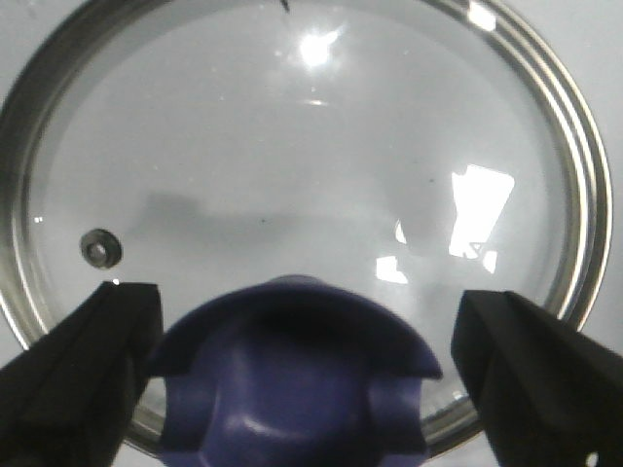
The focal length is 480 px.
> Which is closer: the point at (552, 390), the point at (213, 257)? Use a full sentence.
Out of the point at (552, 390) and the point at (213, 257), closest to the camera is the point at (552, 390).
> What's the depth of the point at (568, 291) in this frame? Report lengths in millimeters. Roughly is fine. Use a full sentence.
From where the picture was taken, the point at (568, 291) is about 148 millimeters away.
> Farther one, the point at (579, 394) or the point at (209, 205)? Use a full sentence.
Of the two, the point at (579, 394) and the point at (209, 205), the farther is the point at (209, 205).
> How far does the point at (346, 357) lie from the point of view of this shot? Report lengths in millimeters. Roughly is fine. Use a full sentence.
The camera sees the point at (346, 357) at a depth of 100 millimeters.
> Is the point at (266, 240) out past 200 millimeters from the camera? Return a boolean.
false
> dist the point at (346, 357) to the point at (568, 291)? Report lengths in millimeters. Roughly is fine. Reply in plain English.
Straight-line distance, the point at (346, 357) to the point at (568, 291): 87 millimeters.
> How far would I have to move to get from the point at (579, 394) to the point at (266, 240) in a straight line? Report lengths in millimeters. Roughly is fine. Use a full sentence.
Going straight from the point at (579, 394) to the point at (266, 240) covers 90 millimeters.
> Say how far the point at (209, 205) is from the point at (213, 257). Report lengths in millimeters. Roughly is fine. Use a full sentence.
Measured in 3D, the distance from the point at (209, 205) to the point at (213, 257) is 17 millimeters.
